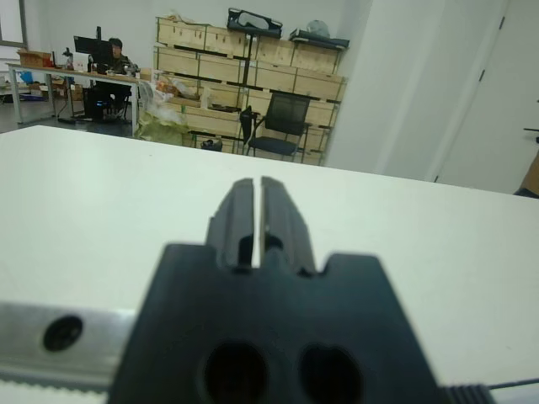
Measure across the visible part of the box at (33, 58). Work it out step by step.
Real size ≈ 30.9 cm
Endpoints: (20, 58), (50, 58)
Apparent size = 50 − 20 = 30 px
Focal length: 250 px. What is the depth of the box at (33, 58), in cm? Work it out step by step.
Distance from the camera = focal length × real size / apparent size = 250 × 30.9 / 30 = 257.5 cm
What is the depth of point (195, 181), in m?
0.41
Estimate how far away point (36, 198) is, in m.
0.29
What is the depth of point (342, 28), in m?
2.78
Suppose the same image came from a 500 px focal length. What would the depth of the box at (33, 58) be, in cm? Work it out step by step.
Distance from the camera = focal length × real size / apparent size = 500 × 30.9 / 30 = 515.0 cm
